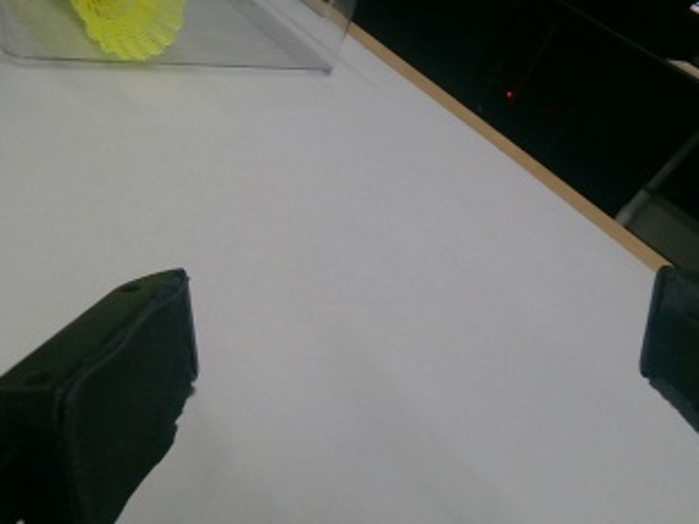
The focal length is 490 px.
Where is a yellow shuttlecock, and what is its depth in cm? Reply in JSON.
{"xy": [131, 12], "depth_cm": 29.8}
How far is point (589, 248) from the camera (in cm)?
39.1
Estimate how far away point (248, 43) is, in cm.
36.8
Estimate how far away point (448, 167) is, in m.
0.398
